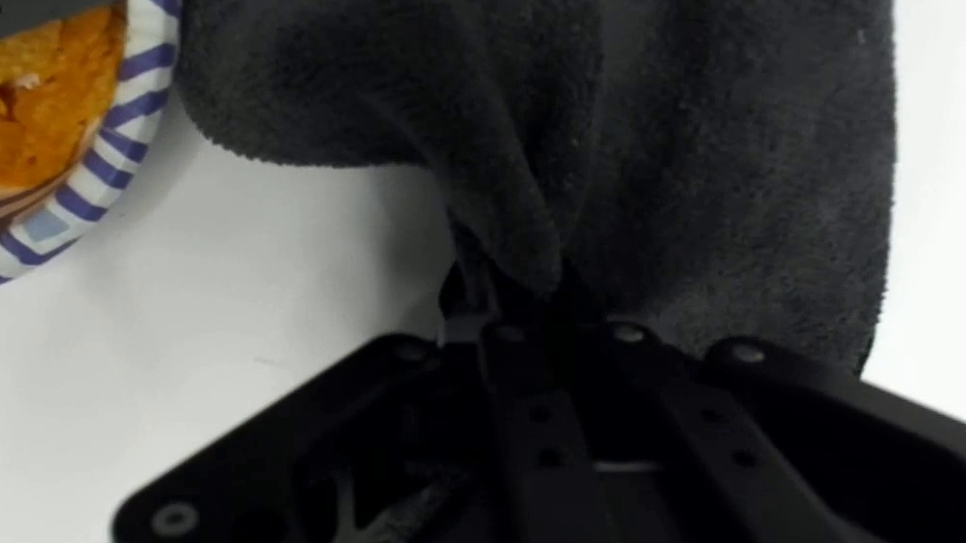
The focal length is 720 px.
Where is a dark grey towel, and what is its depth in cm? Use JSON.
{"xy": [588, 39], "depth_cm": 14.8}
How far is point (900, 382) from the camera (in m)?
0.200
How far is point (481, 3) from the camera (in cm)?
14.5
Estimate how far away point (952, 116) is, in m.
0.189
